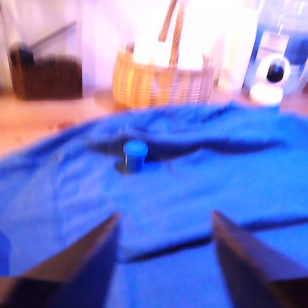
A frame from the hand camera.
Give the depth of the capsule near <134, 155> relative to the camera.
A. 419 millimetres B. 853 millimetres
A
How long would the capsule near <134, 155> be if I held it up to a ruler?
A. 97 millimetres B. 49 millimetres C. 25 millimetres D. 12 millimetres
B
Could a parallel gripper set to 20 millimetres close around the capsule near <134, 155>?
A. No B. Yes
A
